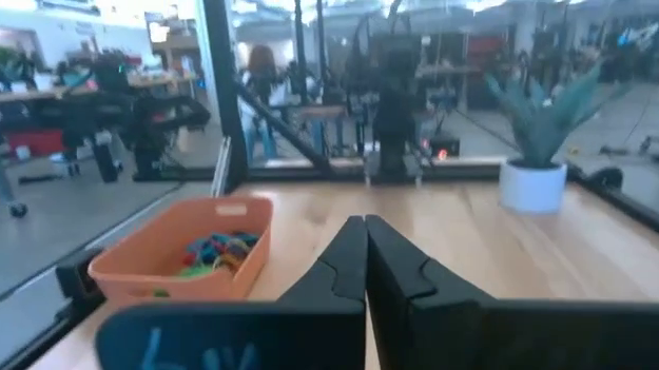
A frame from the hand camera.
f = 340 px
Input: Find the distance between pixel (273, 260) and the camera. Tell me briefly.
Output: The depth of pixel (273, 260) is 476 millimeters.
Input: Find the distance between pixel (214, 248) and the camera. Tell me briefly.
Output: The depth of pixel (214, 248) is 413 millimeters.
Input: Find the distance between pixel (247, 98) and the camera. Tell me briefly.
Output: The depth of pixel (247, 98) is 766 millimeters.
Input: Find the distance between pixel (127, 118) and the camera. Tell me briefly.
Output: The depth of pixel (127, 118) is 731 millimeters.
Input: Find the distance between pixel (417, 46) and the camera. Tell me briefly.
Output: The depth of pixel (417, 46) is 587 millimeters.
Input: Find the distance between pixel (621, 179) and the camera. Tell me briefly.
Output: The depth of pixel (621, 179) is 649 millimeters.
